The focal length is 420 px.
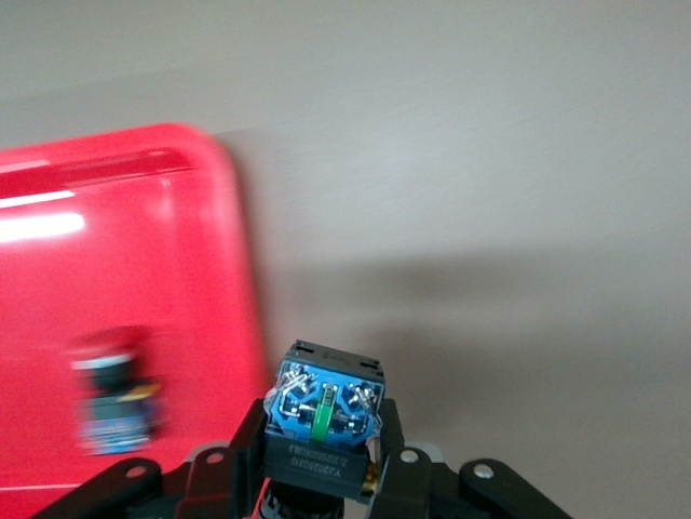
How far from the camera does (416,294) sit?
0.26 meters

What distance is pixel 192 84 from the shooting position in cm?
26.7

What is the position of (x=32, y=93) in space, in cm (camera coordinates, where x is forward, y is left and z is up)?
(28.3, 21.5, 11.6)

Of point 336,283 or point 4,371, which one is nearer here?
point 336,283

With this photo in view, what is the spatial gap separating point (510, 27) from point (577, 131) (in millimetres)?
71

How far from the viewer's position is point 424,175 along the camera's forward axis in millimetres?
254

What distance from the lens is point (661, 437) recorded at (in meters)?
0.25

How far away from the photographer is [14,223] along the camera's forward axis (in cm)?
29.3

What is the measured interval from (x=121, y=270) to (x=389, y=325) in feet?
0.61

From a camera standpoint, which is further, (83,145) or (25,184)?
(25,184)

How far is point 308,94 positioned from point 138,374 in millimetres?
214

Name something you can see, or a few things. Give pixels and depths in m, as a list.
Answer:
- red tray [163,249]: 0.280 m
- button [324,416]: 0.126 m

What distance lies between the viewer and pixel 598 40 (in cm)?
23.3

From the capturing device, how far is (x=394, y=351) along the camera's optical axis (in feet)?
0.88

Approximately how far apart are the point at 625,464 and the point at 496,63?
25.5 centimetres

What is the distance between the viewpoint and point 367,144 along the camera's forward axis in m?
0.26

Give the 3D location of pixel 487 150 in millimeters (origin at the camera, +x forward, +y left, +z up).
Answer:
(247, -82, 67)

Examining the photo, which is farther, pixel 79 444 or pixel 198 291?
pixel 79 444
